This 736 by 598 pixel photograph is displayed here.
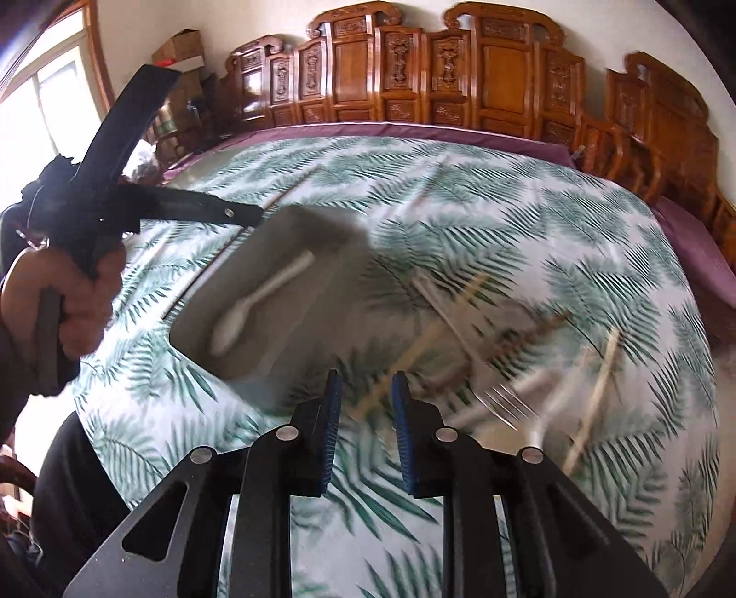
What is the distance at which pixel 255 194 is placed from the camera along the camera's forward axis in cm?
46.8

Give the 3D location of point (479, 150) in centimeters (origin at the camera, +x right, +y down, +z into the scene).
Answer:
(24.0, -34.1, 49.8)

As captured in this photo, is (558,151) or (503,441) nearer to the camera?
(503,441)

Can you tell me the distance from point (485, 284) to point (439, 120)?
1.102 meters

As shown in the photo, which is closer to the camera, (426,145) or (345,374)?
(345,374)

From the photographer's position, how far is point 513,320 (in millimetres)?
235

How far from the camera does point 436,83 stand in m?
0.891

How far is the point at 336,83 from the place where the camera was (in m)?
1.063

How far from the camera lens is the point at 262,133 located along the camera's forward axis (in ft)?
4.243

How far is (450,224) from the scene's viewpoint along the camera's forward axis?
1.102ft

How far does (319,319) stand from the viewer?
22.5 centimetres

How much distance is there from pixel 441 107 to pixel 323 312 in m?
1.190

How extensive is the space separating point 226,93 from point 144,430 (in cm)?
206.9

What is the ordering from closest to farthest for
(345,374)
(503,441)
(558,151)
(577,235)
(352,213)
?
(503,441) < (345,374) < (352,213) < (577,235) < (558,151)

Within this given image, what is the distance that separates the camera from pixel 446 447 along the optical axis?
71 mm

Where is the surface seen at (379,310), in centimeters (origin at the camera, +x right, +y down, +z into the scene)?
(1.2, 0.0, 26.2)

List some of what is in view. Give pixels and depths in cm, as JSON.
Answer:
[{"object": "white spoon", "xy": [230, 325], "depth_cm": 25.8}, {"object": "tray", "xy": [322, 322], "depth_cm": 23.3}]

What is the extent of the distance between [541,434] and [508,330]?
3.86 inches
